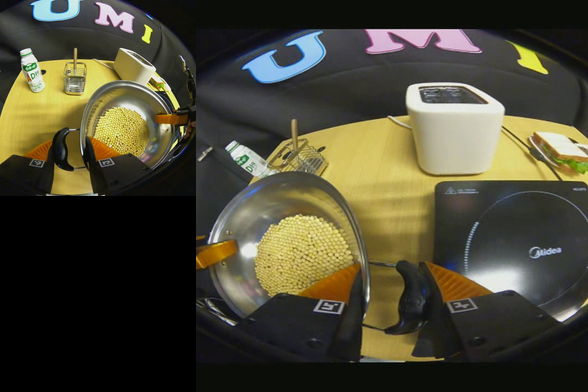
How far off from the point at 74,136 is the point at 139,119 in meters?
0.201

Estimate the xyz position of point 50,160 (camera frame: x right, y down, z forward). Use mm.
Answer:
(-42, 75, 58)

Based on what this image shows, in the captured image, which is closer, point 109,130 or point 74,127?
point 109,130

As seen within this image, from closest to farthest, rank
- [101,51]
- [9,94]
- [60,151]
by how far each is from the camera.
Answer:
1. [60,151]
2. [9,94]
3. [101,51]

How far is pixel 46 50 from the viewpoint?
0.436 metres

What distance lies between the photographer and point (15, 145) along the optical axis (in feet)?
0.420

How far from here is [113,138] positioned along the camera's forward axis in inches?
7.05

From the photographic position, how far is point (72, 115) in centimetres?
26.1

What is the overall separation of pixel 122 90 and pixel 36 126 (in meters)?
0.267

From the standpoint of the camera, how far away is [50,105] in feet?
0.859

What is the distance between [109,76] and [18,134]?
499 millimetres

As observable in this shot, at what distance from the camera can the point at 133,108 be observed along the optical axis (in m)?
0.261

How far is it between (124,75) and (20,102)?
1.628ft

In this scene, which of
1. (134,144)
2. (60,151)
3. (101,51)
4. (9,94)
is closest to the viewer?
(60,151)

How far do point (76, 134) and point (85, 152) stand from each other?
0.442 feet

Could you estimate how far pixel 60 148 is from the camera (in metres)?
0.087

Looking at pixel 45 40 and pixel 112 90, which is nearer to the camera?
pixel 112 90

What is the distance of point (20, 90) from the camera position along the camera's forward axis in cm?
26.1

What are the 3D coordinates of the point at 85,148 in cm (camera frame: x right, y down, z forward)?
(-1.2, 7.7, 10.0)

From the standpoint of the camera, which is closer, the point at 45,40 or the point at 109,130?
the point at 109,130

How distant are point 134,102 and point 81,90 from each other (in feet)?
0.604

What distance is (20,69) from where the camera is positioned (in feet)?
1.345

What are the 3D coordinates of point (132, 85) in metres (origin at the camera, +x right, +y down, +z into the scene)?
(0.099, -0.040, 0.229)
